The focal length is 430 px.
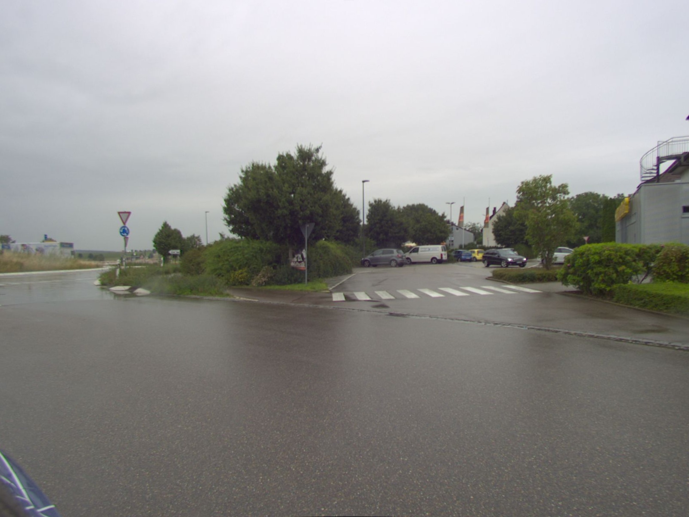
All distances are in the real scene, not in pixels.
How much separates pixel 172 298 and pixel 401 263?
22.7m

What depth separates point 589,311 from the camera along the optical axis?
1225cm

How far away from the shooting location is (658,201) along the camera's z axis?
18.5 metres

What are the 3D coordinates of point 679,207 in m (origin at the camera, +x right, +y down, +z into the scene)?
(14.32, -2.14, 18.11)

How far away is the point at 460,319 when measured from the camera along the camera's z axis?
381 inches

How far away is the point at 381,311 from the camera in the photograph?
11.2 meters

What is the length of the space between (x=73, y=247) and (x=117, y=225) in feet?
148

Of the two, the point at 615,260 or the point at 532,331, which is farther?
the point at 615,260

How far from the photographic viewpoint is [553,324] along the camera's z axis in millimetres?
8549

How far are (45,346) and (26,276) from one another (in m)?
28.8

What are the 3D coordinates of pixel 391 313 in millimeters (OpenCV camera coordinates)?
(1192, 1351, 10817)

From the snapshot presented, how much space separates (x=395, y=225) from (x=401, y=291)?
30.0 m

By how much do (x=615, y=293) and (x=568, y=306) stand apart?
5.23 feet

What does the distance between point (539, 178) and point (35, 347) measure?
17125 mm

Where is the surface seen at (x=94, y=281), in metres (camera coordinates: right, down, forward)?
(-14.37, 1.31, 24.94)

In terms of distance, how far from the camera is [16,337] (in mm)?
8722

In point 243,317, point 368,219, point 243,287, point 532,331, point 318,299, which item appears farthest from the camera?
point 368,219

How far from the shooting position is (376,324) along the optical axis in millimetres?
9176

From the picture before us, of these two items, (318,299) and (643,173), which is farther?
(643,173)

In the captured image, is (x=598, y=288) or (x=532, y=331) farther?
(x=598, y=288)

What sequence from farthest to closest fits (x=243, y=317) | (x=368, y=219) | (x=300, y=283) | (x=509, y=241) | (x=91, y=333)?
(x=509, y=241) → (x=368, y=219) → (x=300, y=283) → (x=243, y=317) → (x=91, y=333)

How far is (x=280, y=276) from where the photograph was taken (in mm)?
20381

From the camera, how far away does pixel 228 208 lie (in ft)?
81.7
